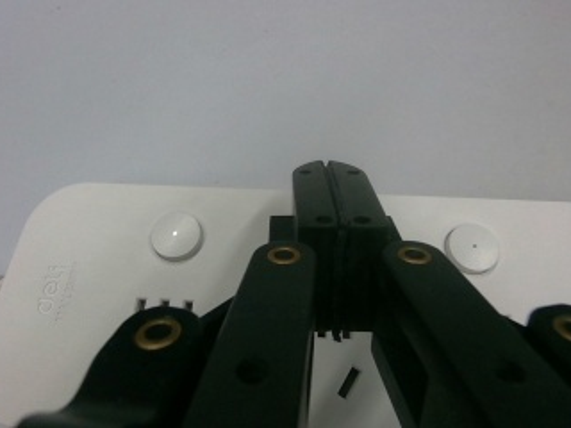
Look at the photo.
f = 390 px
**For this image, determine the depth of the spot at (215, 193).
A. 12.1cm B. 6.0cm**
A

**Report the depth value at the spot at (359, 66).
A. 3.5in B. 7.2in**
B

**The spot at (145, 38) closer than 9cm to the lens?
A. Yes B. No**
B

